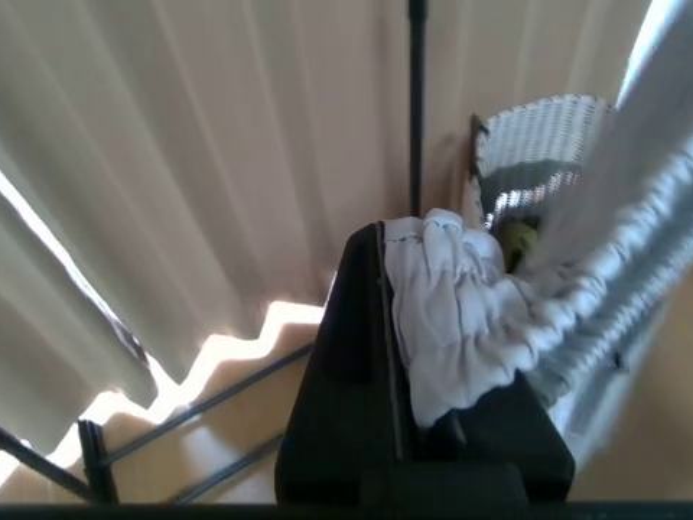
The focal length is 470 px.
Prompt: Find the distance between the surface at (256, 275) and the camera. I need it in millimeters. Digits only.
Response: 1062

Prompt: Need the closer of the surface at (667, 399) and the surface at (420, 84) to the camera.
Response: surface at (420, 84)

Prompt: Please tell me the depth of the surface at (210, 341) as seen from the camera. I need it in millimeters. Digits only.
Response: 1130

Prompt: Checking: how far is the surface at (61, 71) from my camera right now in millimeters? Digits only.
Response: 639

Prompt: Calculate the distance from the surface at (420, 84) to the surface at (667, 399). I need it in millimeters. Digits only.
Response: 850

Prompt: How far into the scene is the surface at (5, 435), counting from the camera in millimeters? Digits only.
Response: 723

